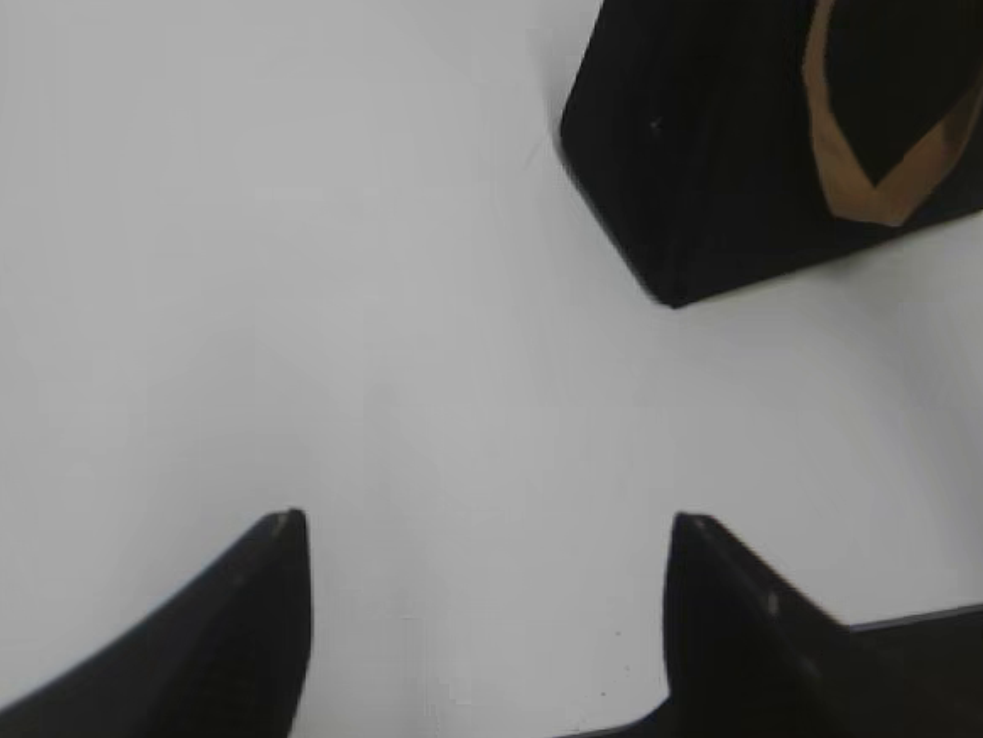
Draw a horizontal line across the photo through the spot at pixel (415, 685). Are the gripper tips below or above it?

Above

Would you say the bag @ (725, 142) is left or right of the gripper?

Right

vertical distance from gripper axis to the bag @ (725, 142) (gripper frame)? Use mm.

Up: 22 mm

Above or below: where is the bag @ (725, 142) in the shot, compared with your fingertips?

Above

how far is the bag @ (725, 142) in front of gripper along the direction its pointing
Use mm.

319 mm

